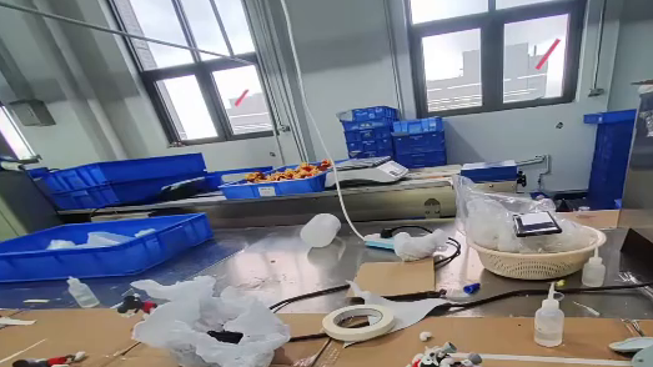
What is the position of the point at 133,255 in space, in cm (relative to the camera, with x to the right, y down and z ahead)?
(-50.7, 25.4, 108.3)

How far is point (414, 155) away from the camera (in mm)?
2912

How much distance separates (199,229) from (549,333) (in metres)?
1.169

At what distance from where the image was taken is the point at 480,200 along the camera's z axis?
0.783 metres

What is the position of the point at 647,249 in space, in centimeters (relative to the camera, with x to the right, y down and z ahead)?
(57.6, 14.3, 62.3)

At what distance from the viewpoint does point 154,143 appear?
4.398 m

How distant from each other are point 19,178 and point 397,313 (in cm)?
198.2

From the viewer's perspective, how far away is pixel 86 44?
13.018ft

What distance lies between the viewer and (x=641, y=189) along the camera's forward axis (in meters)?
0.694

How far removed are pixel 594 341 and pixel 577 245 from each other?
266 millimetres

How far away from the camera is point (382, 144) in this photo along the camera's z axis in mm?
3044

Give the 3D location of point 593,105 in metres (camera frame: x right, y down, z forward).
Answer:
(1.970, -0.754, 3.005)

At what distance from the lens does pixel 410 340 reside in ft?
1.629

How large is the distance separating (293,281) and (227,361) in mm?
417

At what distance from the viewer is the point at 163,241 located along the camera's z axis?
47.34 inches

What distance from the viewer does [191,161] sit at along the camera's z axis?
2193 millimetres
